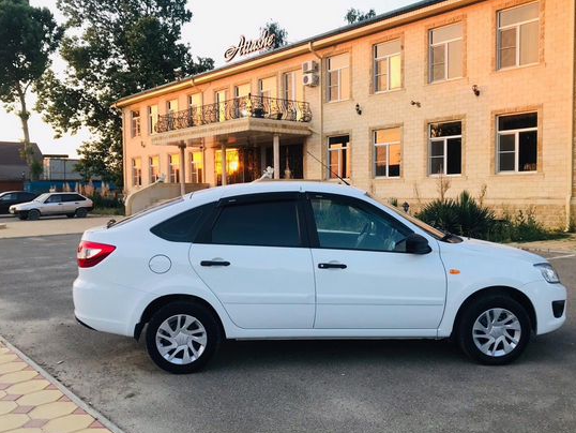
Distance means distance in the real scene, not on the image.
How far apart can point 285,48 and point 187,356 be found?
75.2ft

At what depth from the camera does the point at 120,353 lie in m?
5.49

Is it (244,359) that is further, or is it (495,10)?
(495,10)

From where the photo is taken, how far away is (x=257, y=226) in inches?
191

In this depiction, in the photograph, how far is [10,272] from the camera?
36.7 ft

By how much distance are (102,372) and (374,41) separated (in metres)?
20.0

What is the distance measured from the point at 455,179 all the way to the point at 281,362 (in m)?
15.9

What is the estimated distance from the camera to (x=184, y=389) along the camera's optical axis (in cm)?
441

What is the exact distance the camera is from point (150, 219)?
4914mm

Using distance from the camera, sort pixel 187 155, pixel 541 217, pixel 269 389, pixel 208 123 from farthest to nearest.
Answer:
pixel 187 155 > pixel 208 123 > pixel 541 217 > pixel 269 389

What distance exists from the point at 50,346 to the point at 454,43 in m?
18.0

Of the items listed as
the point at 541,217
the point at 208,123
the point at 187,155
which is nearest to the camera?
the point at 541,217

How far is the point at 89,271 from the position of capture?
483cm

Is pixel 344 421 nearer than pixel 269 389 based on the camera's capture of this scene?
Yes

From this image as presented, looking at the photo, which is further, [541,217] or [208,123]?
[208,123]

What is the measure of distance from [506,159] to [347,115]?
7.63m

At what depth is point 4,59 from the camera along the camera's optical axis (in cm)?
5003

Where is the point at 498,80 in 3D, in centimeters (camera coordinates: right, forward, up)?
(723, 1797, 465)

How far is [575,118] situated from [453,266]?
14088mm

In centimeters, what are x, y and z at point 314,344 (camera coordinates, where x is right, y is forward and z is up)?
(28, 564, -137)

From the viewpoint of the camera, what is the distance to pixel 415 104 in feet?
67.1

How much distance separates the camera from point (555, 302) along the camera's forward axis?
15.8 ft

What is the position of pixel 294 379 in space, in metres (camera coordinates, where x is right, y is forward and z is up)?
(0.06, 4.56, -1.42)
